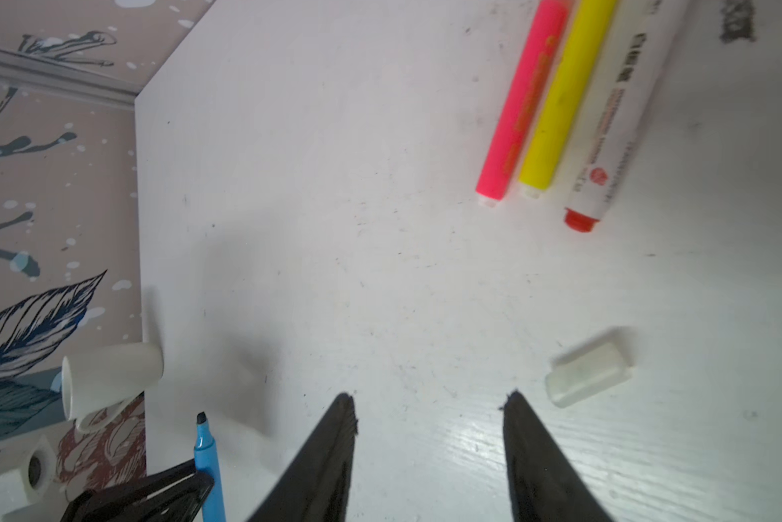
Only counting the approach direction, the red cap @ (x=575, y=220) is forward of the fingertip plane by 7.5 centimeters.
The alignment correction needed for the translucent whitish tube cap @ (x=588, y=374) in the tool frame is 7.3 centimeters to the right and 4.2 centimeters down.
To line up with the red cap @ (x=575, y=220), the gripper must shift right.
